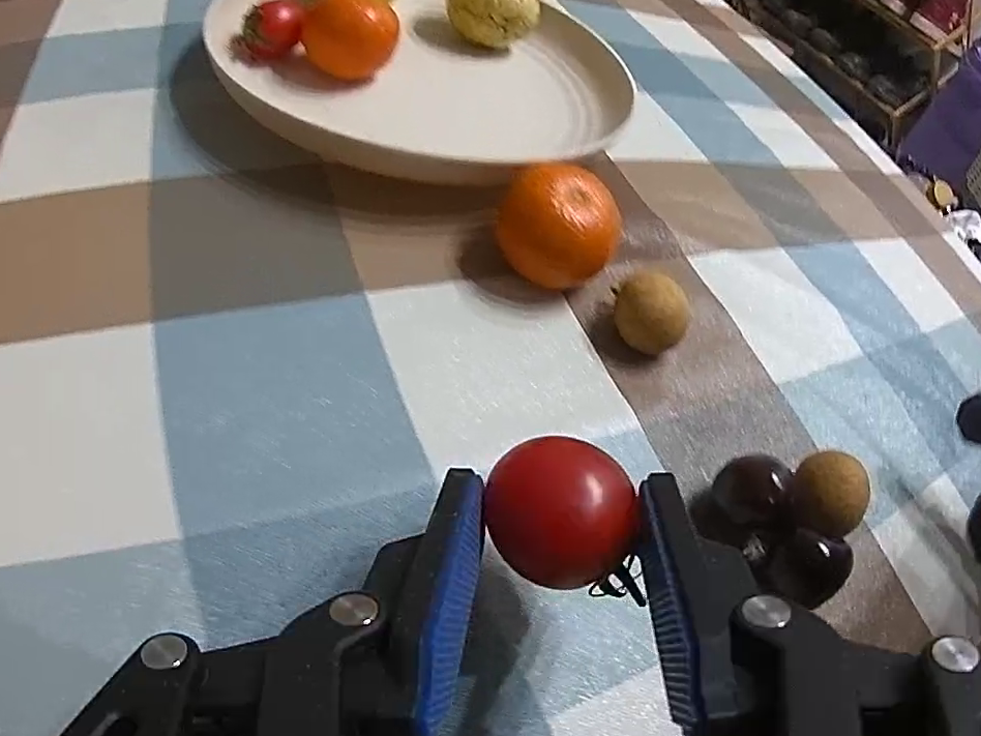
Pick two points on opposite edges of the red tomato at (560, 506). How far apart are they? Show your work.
Physical size ~ 3.0 cm
Endpoints: (560, 437), (560, 588)
Size in pixels = 588 - 437 = 151 px
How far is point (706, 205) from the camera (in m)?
0.286
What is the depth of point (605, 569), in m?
0.116
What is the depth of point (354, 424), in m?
0.156
